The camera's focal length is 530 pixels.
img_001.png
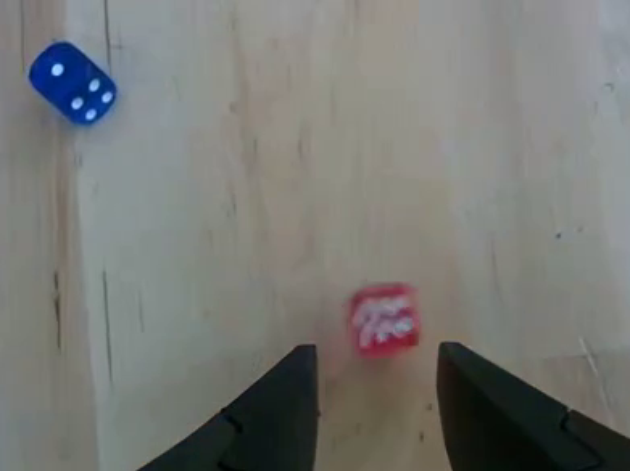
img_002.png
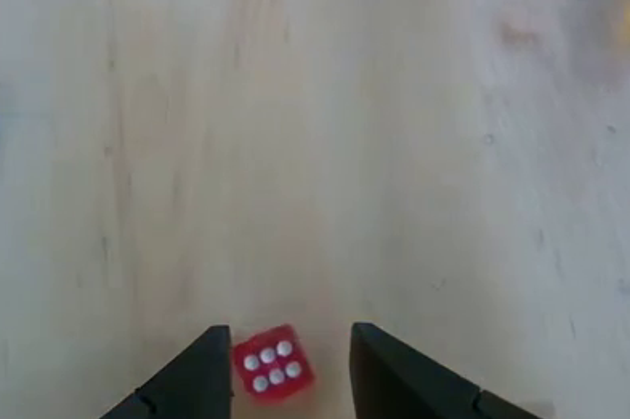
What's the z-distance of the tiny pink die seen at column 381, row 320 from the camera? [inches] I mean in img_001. 5 inches.
